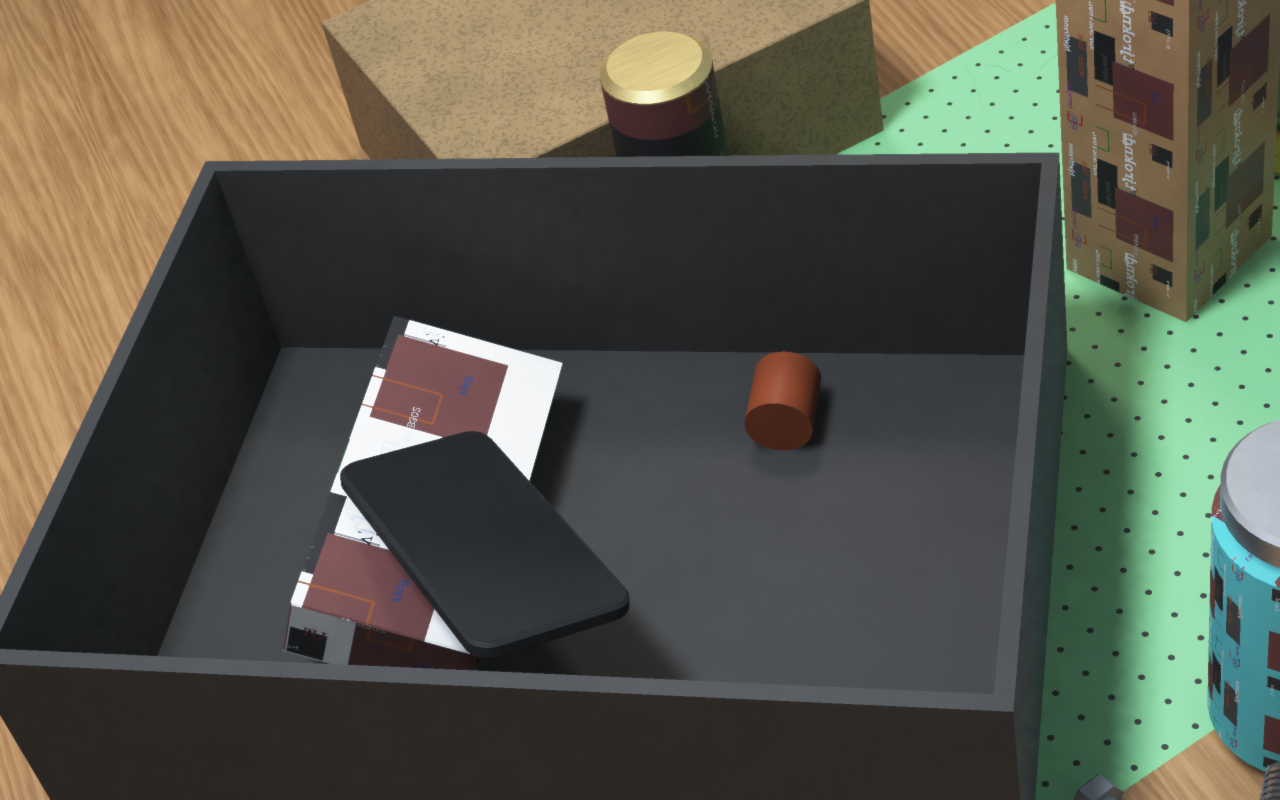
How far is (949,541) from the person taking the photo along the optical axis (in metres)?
1.000

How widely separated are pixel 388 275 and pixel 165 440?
0.472ft

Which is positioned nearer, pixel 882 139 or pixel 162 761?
pixel 162 761

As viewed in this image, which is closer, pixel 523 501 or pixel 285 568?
pixel 523 501

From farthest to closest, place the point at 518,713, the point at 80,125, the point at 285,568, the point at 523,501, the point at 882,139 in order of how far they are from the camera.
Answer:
the point at 80,125 > the point at 882,139 > the point at 285,568 > the point at 523,501 > the point at 518,713

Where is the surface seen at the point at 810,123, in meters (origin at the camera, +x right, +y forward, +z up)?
(0.088, 1.179, 0.143)

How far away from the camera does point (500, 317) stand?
1.117 metres

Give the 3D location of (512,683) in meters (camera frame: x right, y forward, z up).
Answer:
(-0.046, 0.833, -0.103)

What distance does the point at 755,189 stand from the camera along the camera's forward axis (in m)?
1.027

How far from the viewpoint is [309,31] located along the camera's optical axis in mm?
1362

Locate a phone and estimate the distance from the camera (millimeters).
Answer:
(483,544), 944 millimeters

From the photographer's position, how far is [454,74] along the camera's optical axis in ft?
3.801

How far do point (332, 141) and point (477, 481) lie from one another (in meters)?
0.362

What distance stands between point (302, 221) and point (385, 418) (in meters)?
0.125

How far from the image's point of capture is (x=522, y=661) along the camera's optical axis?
0.991 metres

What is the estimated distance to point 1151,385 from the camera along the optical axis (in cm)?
104.9

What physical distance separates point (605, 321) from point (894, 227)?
157 millimetres

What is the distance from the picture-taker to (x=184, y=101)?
1332 mm
